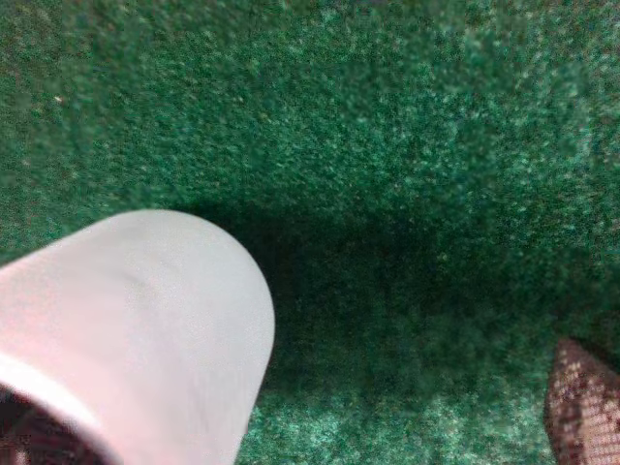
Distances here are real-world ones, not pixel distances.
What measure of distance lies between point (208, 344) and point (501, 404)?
11.3 cm

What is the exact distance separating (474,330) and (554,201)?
47 millimetres

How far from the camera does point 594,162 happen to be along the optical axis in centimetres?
17.0

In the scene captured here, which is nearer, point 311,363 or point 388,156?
point 388,156

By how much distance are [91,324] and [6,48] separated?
12.1 cm

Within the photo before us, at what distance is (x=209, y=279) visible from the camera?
0.139 m

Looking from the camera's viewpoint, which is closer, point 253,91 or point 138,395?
point 138,395

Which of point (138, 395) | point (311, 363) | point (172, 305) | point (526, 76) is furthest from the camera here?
point (311, 363)

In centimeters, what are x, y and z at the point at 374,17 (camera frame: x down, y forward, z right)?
(-6.0, 16.6, 1.7)

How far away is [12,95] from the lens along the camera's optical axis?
0.599ft

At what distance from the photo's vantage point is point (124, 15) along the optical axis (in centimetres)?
17.3

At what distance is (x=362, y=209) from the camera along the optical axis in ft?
0.590

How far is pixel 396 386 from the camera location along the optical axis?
0.194 m

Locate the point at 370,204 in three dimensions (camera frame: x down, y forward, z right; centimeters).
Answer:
(-0.9, 17.9, 1.8)

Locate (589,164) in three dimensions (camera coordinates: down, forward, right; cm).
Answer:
(-2.0, 17.1, 7.9)

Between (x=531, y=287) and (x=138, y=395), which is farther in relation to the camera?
(x=531, y=287)

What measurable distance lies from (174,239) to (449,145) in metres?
0.083

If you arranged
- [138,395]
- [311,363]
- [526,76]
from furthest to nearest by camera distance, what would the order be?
[311,363] → [526,76] → [138,395]

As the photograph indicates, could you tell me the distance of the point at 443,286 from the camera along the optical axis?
0.603 feet

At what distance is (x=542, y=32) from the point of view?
0.535 ft

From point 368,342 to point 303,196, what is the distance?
0.172 feet

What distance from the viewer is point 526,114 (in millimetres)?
169
